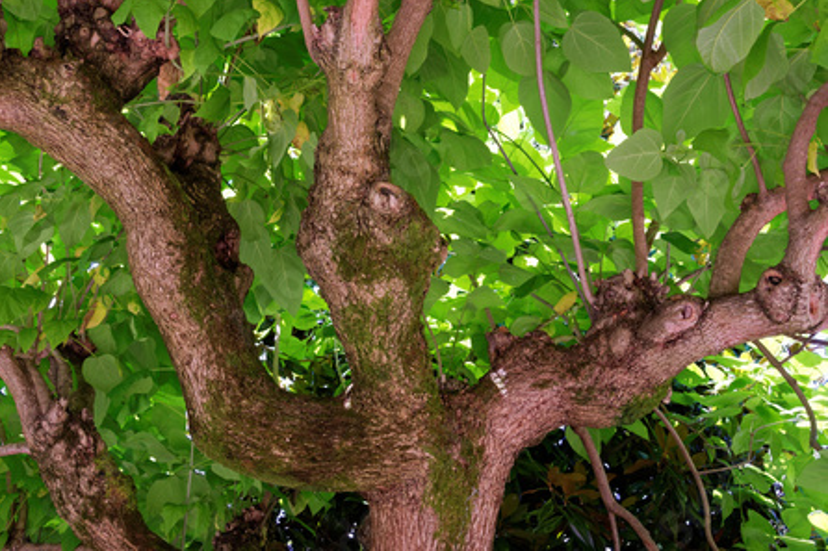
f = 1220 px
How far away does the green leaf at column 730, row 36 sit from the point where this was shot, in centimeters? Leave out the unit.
201.6
